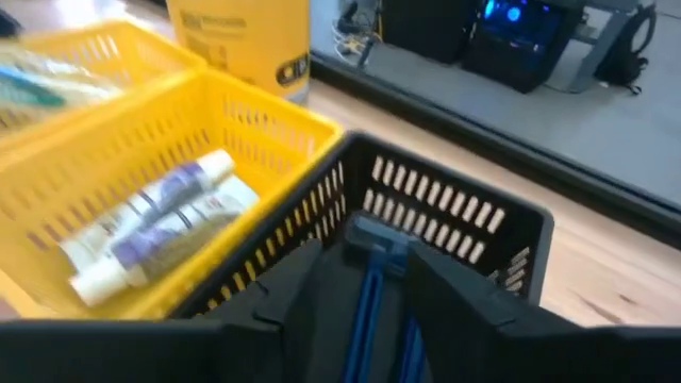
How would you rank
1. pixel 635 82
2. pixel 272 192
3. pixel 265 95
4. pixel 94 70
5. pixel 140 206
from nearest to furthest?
1. pixel 272 192
2. pixel 140 206
3. pixel 265 95
4. pixel 94 70
5. pixel 635 82

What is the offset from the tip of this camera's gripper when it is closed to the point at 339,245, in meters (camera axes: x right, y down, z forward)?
(-0.009, 0.012, 0.092)

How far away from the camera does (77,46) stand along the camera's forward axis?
261 millimetres

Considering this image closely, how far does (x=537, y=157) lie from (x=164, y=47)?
11.42 inches

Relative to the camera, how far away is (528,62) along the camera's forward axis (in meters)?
1.759

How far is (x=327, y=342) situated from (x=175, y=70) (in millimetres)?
223

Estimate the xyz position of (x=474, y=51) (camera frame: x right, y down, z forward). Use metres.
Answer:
(0.749, -0.773, 1.878)

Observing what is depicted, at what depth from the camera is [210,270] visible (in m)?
0.132

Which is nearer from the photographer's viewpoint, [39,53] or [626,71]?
[39,53]

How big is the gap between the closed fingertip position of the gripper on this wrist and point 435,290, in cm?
3.2

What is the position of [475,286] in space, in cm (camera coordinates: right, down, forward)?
(2.9, 2.0, 7.2)

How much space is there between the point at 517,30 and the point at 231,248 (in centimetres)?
202.1

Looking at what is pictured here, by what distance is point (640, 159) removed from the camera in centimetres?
140.3

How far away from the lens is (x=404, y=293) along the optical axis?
7.22 inches

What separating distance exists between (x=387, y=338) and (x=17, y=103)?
0.271 meters

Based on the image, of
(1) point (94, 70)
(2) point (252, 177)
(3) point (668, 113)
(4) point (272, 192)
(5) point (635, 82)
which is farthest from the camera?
(5) point (635, 82)

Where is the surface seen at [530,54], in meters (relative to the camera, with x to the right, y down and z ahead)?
(0.980, -0.701, 1.735)

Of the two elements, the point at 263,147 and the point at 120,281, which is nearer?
the point at 120,281

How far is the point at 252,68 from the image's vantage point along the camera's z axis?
256 millimetres

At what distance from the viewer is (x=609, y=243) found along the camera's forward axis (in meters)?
0.228

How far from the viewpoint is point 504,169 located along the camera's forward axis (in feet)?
0.885

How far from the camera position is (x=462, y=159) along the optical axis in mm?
276

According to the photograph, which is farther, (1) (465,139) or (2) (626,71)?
(2) (626,71)

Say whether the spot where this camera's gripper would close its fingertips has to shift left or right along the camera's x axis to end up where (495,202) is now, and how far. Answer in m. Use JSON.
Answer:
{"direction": "right", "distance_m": 0.068}

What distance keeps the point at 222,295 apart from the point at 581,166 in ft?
0.847

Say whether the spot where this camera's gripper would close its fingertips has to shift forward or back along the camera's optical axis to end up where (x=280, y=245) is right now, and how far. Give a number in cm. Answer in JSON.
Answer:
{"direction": "forward", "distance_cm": 5.5}

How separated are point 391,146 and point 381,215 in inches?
1.77
